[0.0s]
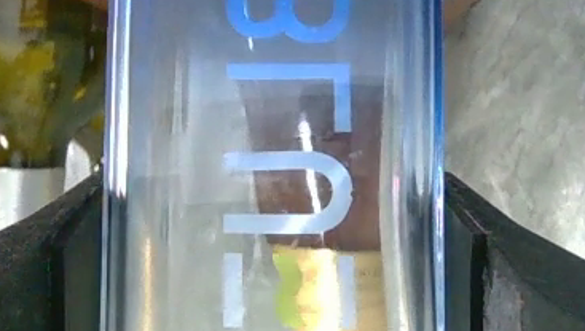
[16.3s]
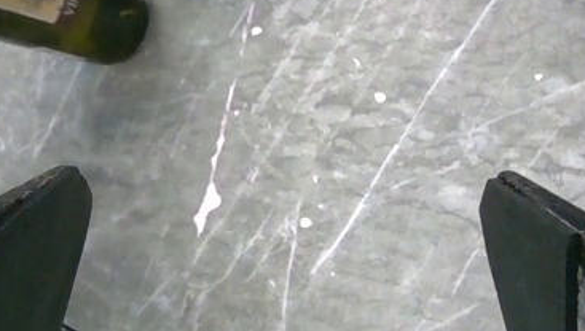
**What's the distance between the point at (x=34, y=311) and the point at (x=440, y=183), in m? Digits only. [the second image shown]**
0.313

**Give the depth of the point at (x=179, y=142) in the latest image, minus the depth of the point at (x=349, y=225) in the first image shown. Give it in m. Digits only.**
0.407

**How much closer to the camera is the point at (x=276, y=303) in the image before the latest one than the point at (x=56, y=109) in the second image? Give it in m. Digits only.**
0.484

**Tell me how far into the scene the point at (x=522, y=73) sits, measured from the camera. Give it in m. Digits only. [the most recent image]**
0.388

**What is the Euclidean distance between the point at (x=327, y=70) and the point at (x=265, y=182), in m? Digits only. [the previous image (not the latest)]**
0.021

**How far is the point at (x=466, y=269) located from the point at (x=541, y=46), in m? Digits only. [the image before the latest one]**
0.171

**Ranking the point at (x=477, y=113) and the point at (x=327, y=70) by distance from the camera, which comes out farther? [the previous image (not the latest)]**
point at (x=477, y=113)

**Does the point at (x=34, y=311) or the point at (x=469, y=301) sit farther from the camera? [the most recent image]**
point at (x=469, y=301)

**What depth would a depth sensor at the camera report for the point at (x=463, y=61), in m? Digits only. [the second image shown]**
0.407

